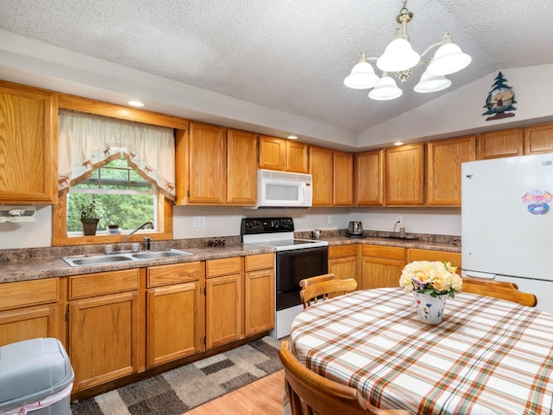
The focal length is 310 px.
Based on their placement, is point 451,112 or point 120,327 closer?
point 120,327

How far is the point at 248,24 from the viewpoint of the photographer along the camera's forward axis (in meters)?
2.10

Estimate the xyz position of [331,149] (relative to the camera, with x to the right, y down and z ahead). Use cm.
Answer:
(77, -81, 421)

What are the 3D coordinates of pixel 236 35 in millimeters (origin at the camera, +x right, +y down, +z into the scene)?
(-279, -1216, 2178)

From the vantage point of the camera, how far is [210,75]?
2.58m

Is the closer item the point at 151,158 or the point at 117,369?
the point at 117,369

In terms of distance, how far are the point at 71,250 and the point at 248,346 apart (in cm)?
176

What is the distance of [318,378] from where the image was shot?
77 cm

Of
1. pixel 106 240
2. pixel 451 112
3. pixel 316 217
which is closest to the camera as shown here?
pixel 106 240

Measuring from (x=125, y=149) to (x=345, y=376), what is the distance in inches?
103

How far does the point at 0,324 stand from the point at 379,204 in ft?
12.6

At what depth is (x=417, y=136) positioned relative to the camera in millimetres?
3573

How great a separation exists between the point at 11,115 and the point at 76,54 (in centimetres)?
59

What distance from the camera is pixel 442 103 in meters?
3.37

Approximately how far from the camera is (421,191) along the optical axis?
12.1ft

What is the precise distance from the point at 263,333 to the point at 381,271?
5.42 ft

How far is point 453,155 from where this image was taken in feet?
11.2

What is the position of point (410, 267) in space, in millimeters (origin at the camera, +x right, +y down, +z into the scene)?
(623, 279, 1398)

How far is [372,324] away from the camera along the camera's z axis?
1367 millimetres

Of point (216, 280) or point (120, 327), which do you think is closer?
point (120, 327)

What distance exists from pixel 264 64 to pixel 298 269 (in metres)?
2.04

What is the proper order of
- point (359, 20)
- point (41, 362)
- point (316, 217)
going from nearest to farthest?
point (41, 362) → point (359, 20) → point (316, 217)

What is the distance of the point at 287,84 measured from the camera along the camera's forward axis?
2.87 metres
